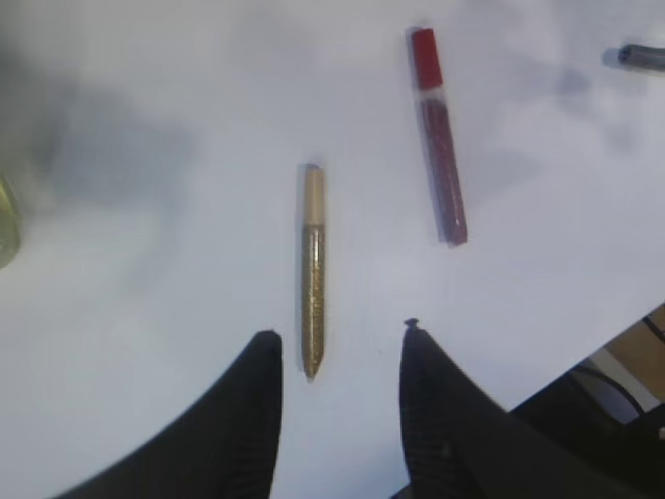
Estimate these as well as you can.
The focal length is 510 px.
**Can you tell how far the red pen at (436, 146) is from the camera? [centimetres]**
Maybe 30 centimetres.

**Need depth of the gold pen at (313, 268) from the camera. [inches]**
Estimated at 12 inches.

